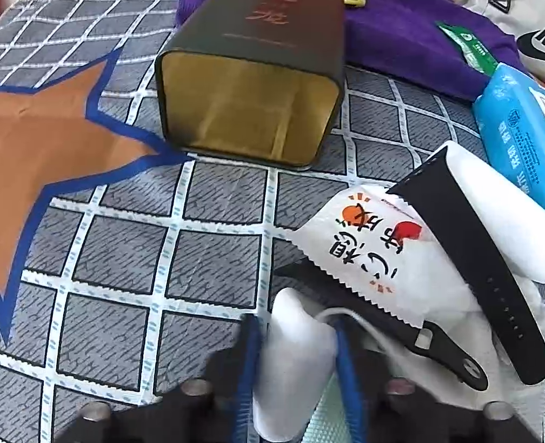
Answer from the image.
point (214, 295) camera distance: 5.1 inches.
foreground pick, point (49, 141) vs point (112, 249): Point (112, 249).
point (136, 371) distance to camera: 4.3 inches.
point (73, 342)/point (135, 141) farther from lens: Point (135, 141).
point (112, 249) ↔ point (49, 141) distance: 3.4 inches.
distance camera to point (351, 186): 6.7 inches.
real distance point (136, 371) to point (73, 342): 1.2 inches.
